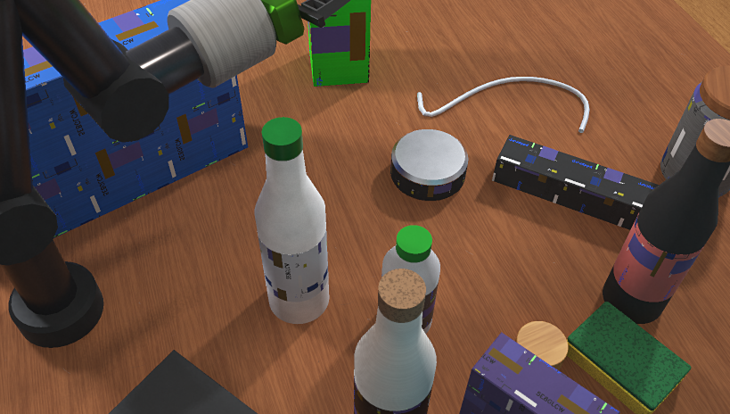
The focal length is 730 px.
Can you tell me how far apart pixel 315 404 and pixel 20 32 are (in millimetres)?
384

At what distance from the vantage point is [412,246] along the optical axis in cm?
60.4

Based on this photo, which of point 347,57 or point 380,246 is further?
point 347,57

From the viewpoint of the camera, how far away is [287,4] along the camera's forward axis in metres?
0.617

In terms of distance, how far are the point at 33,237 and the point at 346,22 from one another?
43.7cm

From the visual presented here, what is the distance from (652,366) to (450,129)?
14.20 inches

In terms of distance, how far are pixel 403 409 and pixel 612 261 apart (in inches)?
13.25

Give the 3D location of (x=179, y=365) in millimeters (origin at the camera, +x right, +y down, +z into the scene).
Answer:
(-160, 137, 626)

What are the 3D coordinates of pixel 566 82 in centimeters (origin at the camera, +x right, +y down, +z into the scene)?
(25.8, -15.9, 93.3)

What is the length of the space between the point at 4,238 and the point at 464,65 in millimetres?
603

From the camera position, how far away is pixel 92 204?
764 millimetres

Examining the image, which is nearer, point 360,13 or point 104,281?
point 104,281

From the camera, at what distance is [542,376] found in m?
0.489

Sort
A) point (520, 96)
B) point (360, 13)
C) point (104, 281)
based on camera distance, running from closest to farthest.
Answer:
point (104, 281), point (360, 13), point (520, 96)

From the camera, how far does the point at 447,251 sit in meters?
0.761

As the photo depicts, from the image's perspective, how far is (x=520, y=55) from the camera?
966 mm

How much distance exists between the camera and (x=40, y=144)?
0.677 m

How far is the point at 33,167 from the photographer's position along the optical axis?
2.261 ft

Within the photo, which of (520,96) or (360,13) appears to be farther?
(520,96)

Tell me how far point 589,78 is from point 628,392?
45.0 cm

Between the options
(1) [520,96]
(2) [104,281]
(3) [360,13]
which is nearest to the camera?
(2) [104,281]

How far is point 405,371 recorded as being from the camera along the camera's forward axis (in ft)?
1.631

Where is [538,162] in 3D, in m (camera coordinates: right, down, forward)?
(0.189, -0.048, 0.792)
